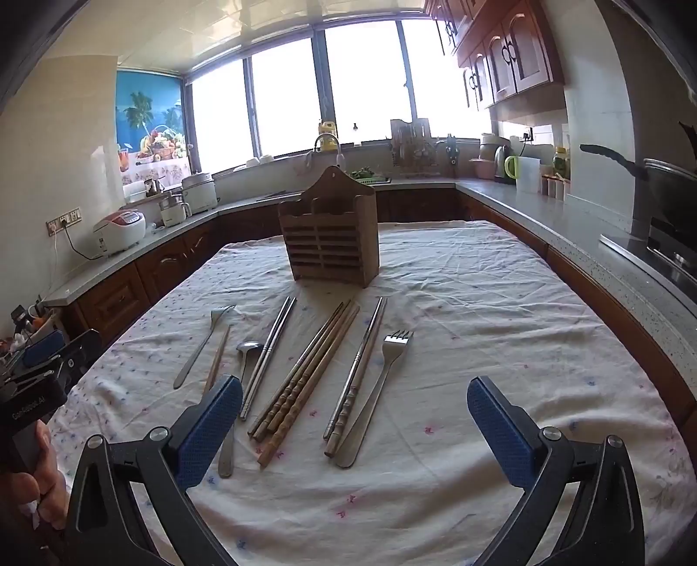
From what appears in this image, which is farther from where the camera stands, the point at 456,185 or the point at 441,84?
the point at 441,84

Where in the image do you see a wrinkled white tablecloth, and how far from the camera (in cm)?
[501,305], 31.6 cm

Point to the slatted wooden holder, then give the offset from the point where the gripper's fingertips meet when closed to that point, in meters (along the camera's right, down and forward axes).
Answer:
[331,244], offset (-0.035, -0.119, 0.271)

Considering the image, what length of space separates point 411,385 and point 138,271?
1248 millimetres

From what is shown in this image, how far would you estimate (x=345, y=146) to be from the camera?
5.666ft

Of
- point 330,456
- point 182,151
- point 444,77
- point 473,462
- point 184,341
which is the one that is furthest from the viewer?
point 182,151

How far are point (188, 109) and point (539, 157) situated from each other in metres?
2.882

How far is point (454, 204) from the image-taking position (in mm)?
1286

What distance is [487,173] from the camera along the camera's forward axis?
1380 mm

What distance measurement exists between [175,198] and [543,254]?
1838 millimetres

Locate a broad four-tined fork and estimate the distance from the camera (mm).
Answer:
[384, 379], 239 mm

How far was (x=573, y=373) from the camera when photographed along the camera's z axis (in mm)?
192

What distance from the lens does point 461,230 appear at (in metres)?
0.615

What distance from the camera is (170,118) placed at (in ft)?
5.075

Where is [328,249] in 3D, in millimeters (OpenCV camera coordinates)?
(-40, -77, 409)

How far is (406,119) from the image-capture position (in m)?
1.691

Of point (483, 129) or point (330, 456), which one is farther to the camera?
point (483, 129)

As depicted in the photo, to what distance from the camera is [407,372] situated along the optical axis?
9.61 inches

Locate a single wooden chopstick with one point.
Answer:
(217, 362)

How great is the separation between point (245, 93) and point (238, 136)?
1.376ft

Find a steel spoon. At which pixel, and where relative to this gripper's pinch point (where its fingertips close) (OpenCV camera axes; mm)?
(248, 346), offset (-126, 20, 166)

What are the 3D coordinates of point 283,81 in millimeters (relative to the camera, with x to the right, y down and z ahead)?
(-587, -1817, 1635)

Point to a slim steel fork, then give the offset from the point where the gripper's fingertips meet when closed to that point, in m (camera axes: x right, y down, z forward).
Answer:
[205,344], offset (-0.201, 0.025, 0.189)
